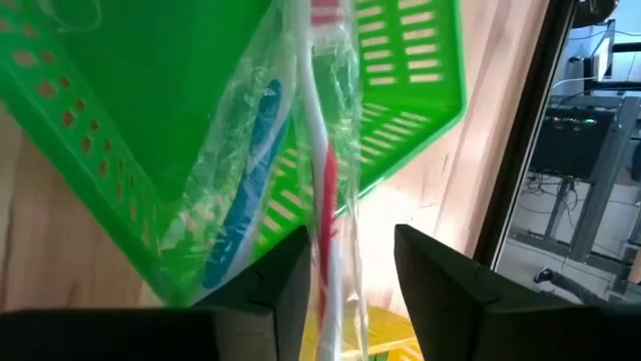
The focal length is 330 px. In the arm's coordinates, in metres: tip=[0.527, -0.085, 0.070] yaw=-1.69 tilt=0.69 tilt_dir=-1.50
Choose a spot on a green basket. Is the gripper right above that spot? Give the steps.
Green basket: at (411, 100)
Where the gripper would land: (262, 193)
Offset right in the image ≈ 0.064 m
Offset up in the image ≈ 0.044 m
Image right, in the arm's axes = (cos(yaw), sin(yaw)) = (cos(-1.69), sin(-1.69)) = (-0.119, -0.993)
Image up, in the arm's axes = (-sin(yaw), cos(yaw)) = (0.993, -0.119)
Move = offset right × image right + offset up × image up = 0.064 × (-0.119, -0.993) + 0.044 × (0.993, -0.119) = (0.036, -0.069) m
New position = tip + move = (0.527, -0.085) + (0.036, -0.069) = (0.563, -0.154) m
Distance to move = √(0.036² + (-0.069)²) = 0.078 m
Lined up (within 0.02 m)? 0.078 ≥ 0.02, so no
